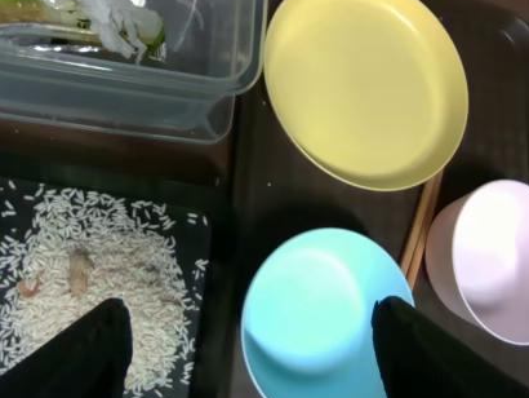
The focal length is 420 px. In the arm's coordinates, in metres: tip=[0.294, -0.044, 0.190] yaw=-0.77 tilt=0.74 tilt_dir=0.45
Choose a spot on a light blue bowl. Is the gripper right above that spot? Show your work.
Light blue bowl: pixel (321, 281)
Where the gripper would land: (158, 284)
Error right in the picture ≈ 0.115 m
Error up in the picture ≈ 0.003 m
Picture right, in the arm's axes = (cos(yaw), sin(yaw)) = (cos(-0.77), sin(-0.77)) = (0.718, -0.696)
Picture up, in the arm's axes = (-sin(yaw), cos(yaw)) = (0.696, 0.718)
Move = error right × picture right + error up × picture up = 0.115 × (0.718, -0.696) + 0.003 × (0.696, 0.718) = (0.085, -0.078) m
Target = tip + move = (0.294, -0.044) + (0.085, -0.078) = (0.379, -0.122) m
Length of the move = √(0.085² + (-0.078)²) = 0.115 m
Lined up (within 0.02 m)? 0.115 ≥ 0.02, so no
